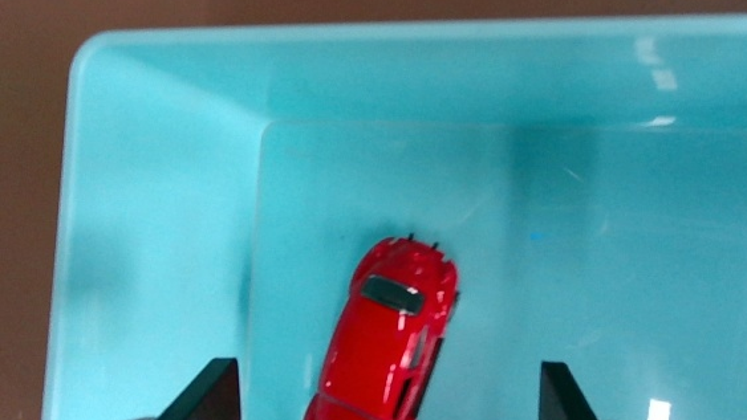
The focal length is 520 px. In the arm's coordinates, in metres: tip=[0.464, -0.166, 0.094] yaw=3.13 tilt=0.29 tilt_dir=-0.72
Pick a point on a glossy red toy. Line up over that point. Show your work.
Glossy red toy: pixel (361, 415)
Spot straight below the gripper: (432, 332)
Gap right in the picture ≈ -0.031 m
Gap up in the picture ≈ -0.034 m
Picture right, in the arm's axes = (cos(yaw), sin(yaw)) = (cos(3.13), sin(3.13)) = (-1.000, 0.012)
Picture up, in the arm's axes = (-sin(yaw), cos(yaw)) = (-0.012, -1.000)
Move = gap right × picture right + gap up × picture up = -0.031 × (-1.000, 0.012) + (-0.034) × (-0.012, -1.000) = (0.031, 0.034) m
Target = tip + move = (0.464, -0.166) + (0.031, 0.034) = (0.495, -0.132) m
Length of the move = √(0.031² + 0.034²) = 0.046 m
Lined up to begin with (within 0.02 m)? 0.046 ≥ 0.02, so no
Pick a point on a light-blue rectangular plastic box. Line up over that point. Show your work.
Light-blue rectangular plastic box: pixel (234, 237)
Spot straight below the gripper: (432, 332)
Gap right in the picture ≈ -0.101 m
Gap up in the picture ≈ 0.042 m
Picture right, in the arm's axes = (cos(yaw), sin(yaw)) = (cos(3.13), sin(3.13)) = (-1.000, 0.012)
Picture up, in the arm's axes = (-sin(yaw), cos(yaw)) = (-0.012, -1.000)
Move = gap right × picture right + gap up × picture up = -0.101 × (-1.000, 0.012) + 0.042 × (-0.012, -1.000) = (0.100, -0.043) m
Target = tip + move = (0.464, -0.166) + (0.100, -0.043) = (0.564, -0.209) m
Length of the move = √(0.100² + (-0.043)²) = 0.109 m
Lined up to begin with (within 0.02 m)? 0.109 ≥ 0.02, so no
